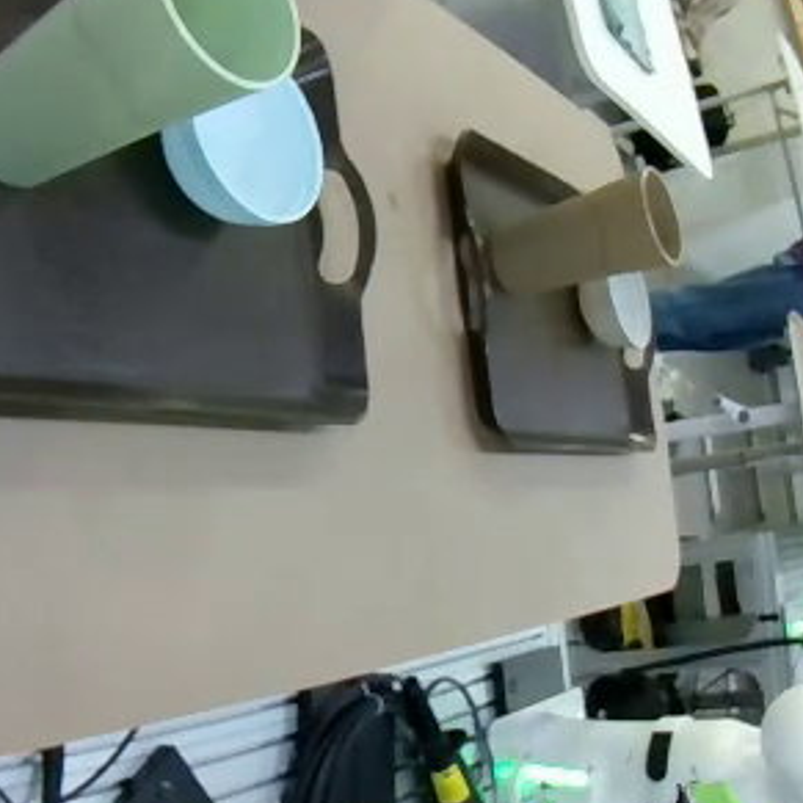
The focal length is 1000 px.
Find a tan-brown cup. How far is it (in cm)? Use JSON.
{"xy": [613, 227], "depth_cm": 80.7}
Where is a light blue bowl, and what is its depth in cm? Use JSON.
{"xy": [246, 158], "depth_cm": 54.3}
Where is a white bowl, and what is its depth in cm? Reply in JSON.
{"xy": [627, 310], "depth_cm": 101.7}
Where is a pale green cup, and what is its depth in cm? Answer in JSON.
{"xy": [172, 67], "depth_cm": 37.2}
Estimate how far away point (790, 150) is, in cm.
374.7
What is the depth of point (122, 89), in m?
0.389
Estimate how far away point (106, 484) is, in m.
0.508
